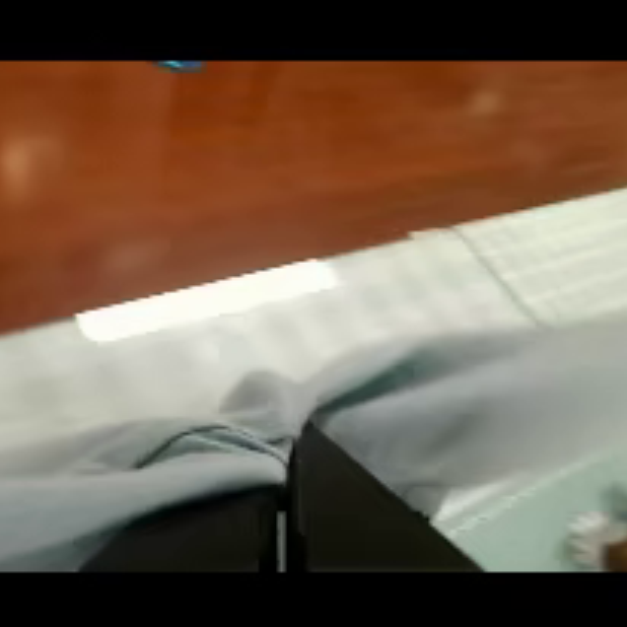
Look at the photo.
Pixel (x=184, y=266) — depth? (in mm) Reply in plain English.

Somewhere near 927 millimetres.

Give the depth of pixel (x=552, y=260) relative to the camera. (in mm) Reply in plain English.

Close to 1167 millimetres.

Tell me the distance from the viewpoint to pixel (x=564, y=260). (in mm) Reply in plain English.

Its depth is about 1177 millimetres.

Given pixel (x=28, y=366) and pixel (x=171, y=245), return the one farther from the camera. Reply in plain English.

Pixel (x=171, y=245) sits farther back.

What's the z-distance of pixel (x=375, y=275) from the camera? (in mm) Reply in plain English.

I'd estimate 1012 millimetres.

Measure pixel (x=564, y=260) to pixel (x=552, y=260), straight line. (in mm) Reply in plain English.

Somewhere around 25 millimetres.

What is the distance between the camera and pixel (x=311, y=342)? (in mm) Reply in plain English.

Around 899 millimetres.

